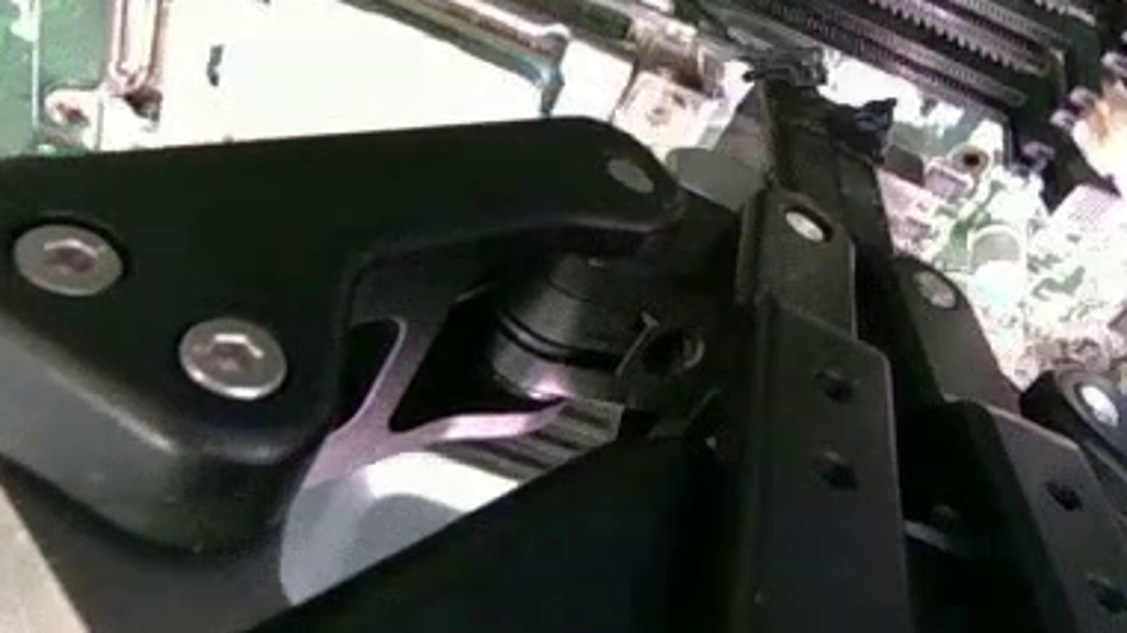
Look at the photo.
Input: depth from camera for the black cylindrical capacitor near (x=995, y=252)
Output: 17.4cm
